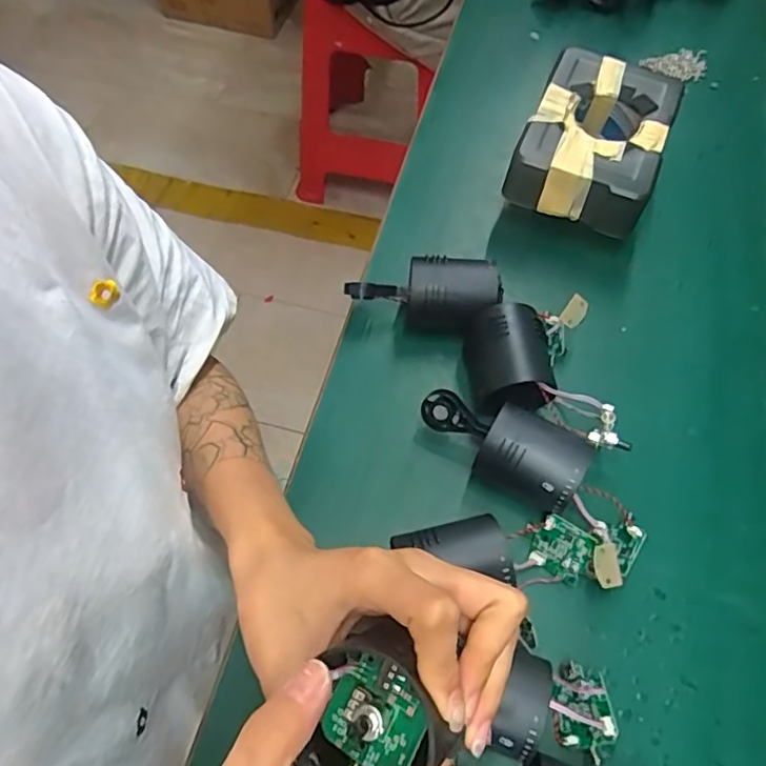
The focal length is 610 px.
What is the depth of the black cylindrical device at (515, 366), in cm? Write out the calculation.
Opposite edges: (495, 304), (495, 415)
Real size ≈ 7.9 cm
Size in the image = 415 − 304 = 111 px
Depth = focal length × real size ÷ size in the image = 610 × 7.9 ÷ 111 = 43.4 cm
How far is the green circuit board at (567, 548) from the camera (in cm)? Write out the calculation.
Opposite edges: (531, 539), (591, 572)
Real size ≈ 4.4 cm
Size in the image = √((591 − 531)² + (572 − 539)²) = 68 px
Depth = focal length × real size ÷ size in the image = 610 × 4.4 ÷ 68 = 39.5 cm
